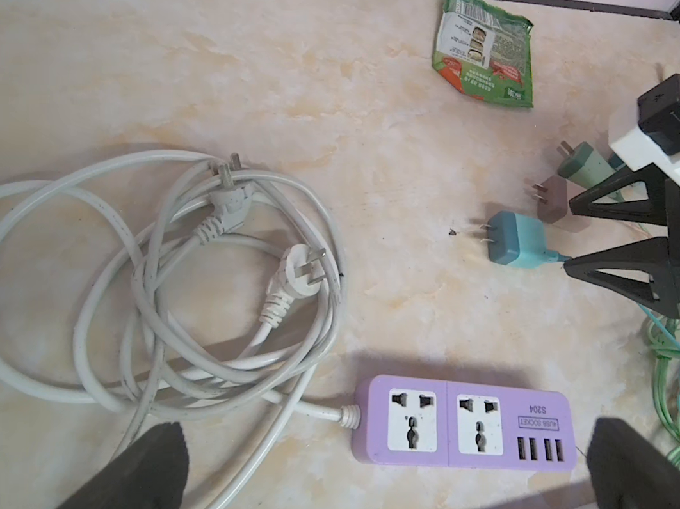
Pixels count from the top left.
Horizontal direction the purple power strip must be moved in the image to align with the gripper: left.
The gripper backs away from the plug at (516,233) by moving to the left.
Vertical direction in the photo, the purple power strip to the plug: up.
